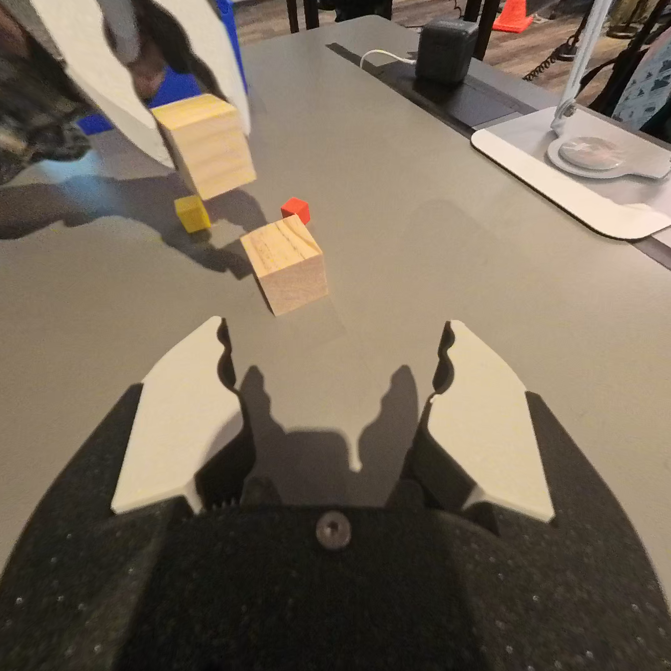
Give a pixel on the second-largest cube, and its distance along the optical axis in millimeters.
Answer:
(285, 263), 204 millimeters

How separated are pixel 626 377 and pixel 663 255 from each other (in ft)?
0.46

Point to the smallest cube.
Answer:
(296, 208)

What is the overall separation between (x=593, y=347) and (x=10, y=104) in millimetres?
469

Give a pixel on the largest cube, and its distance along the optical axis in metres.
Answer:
(207,145), 0.155 metres

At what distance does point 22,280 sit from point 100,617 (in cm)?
38.5

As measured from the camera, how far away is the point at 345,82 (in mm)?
474

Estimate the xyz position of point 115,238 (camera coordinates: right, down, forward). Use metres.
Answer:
(-0.240, -0.106, 0.308)

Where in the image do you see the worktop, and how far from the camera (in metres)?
[399, 217], 0.296 metres

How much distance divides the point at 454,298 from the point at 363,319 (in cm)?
8.0

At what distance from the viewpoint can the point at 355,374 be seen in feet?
0.69

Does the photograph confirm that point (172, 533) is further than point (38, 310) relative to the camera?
No

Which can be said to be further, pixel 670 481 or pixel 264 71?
pixel 264 71

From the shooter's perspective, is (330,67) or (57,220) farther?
(330,67)

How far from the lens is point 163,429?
70mm

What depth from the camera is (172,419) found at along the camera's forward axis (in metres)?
0.07

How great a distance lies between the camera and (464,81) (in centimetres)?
44.4

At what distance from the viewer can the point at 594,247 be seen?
258mm

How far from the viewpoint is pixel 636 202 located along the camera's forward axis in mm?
277

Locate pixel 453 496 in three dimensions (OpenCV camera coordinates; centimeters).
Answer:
(2.7, 3.7, 6.5)

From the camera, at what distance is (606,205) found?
10.97 inches
